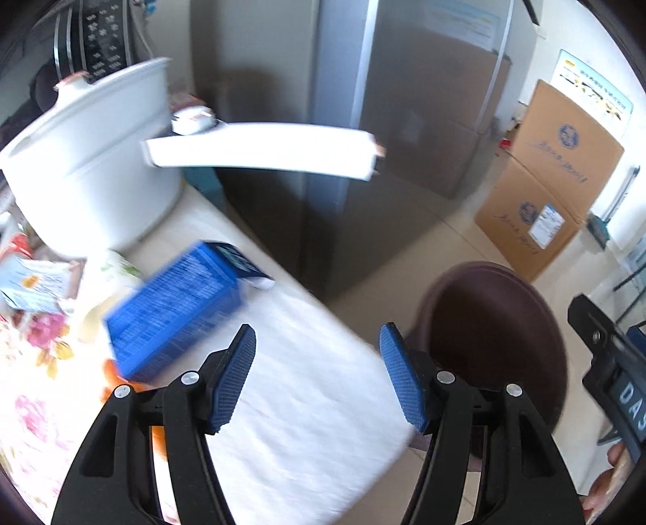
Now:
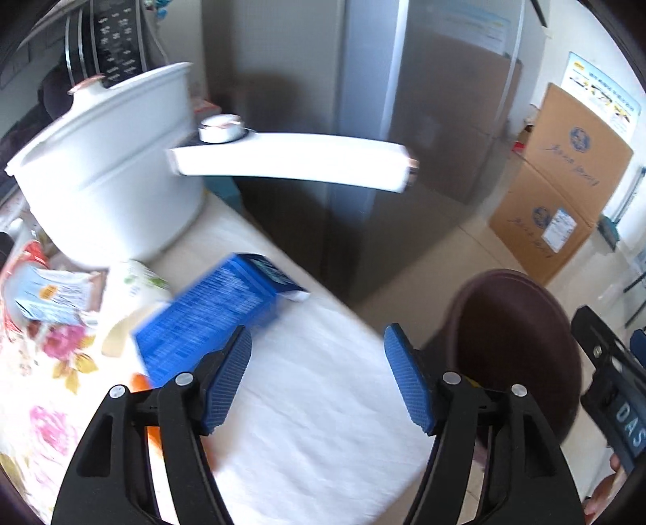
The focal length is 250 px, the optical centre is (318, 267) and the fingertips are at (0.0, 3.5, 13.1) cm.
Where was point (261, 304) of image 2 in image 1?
[221, 289]
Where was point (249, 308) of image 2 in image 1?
[210, 293]
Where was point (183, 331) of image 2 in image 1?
[148, 315]
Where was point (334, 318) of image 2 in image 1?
[297, 306]
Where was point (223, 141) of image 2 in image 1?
[193, 132]
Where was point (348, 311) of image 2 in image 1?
[313, 300]
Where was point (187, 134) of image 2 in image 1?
[163, 126]
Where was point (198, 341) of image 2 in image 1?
[160, 324]
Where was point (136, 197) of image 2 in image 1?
[114, 187]
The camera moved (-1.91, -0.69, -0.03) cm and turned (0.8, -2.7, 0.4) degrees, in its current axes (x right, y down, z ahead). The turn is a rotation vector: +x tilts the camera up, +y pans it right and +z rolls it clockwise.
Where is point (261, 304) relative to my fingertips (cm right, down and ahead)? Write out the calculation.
In image 1: (221, 289)
Lens distortion: too large to triangulate
Depth by eye ≈ 16.1 cm
Right of the camera = (x - centre x) × depth / focal length = (261 - 318) × 16.1 / 250 = -3.7 cm
Down from the camera = (y - centre y) × depth / focal length = (304 - 267) × 16.1 / 250 = 2.4 cm
From the fingertips = (right, down, depth) - fingertips = (-3.7, 2.4, 16.1) - (0.0, 3.5, 13.1) = (-3.7, -1.1, 3.0) cm
Would closing now pinch that exact spot? no
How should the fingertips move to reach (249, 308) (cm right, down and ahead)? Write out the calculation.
In image 1: (210, 293)
Lens distortion: too large to triangulate
Depth by eye ≈ 15.8 cm
Right of the camera ≈ -4.5 cm
Down from the camera ≈ 2.7 cm
From the fingertips = (right, down, depth) - fingertips = (-4.5, 2.7, 15.8) - (0.0, 3.5, 13.1) = (-4.5, -0.8, 2.7) cm
Would closing now pinch that exact spot? no
